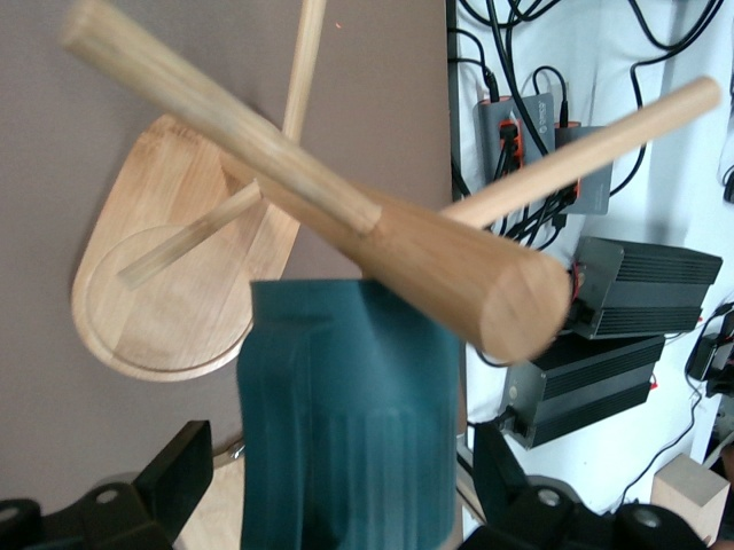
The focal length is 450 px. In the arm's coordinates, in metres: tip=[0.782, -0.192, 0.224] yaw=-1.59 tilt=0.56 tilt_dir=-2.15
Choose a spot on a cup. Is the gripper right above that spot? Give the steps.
Cup: pixel (344, 413)
Where the gripper would land: (342, 447)
Offset right in the picture ≈ -0.010 m
Offset up in the picture ≈ 0.038 m
Picture right, in the arm's axes = (cos(yaw), sin(yaw)) = (cos(-1.59), sin(-1.59)) = (-0.019, -1.000)
Picture up, in the arm's axes = (-sin(yaw), cos(yaw)) = (1.000, -0.019)
Move = offset right × picture right + offset up × picture up = -0.010 × (-0.019, -1.000) + 0.038 × (1.000, -0.019) = (0.038, 0.009) m
New position = tip + move = (0.782, -0.192) + (0.038, 0.009) = (0.820, -0.183) m
Distance to move = √(0.038² + 0.009²) = 0.039 m
Lined up (within 0.02 m)? 0.039 ≥ 0.02, so no
